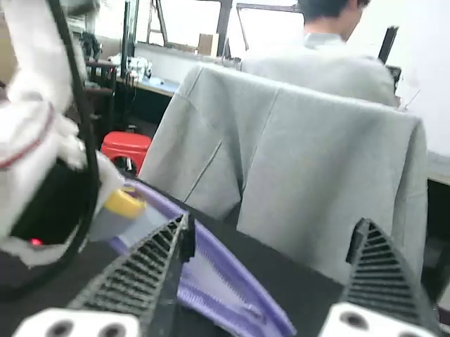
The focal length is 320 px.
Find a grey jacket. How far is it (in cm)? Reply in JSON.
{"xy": [310, 161], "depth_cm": 65.1}
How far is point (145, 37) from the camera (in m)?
2.923
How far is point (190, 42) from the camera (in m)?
2.796
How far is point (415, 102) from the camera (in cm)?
187.2
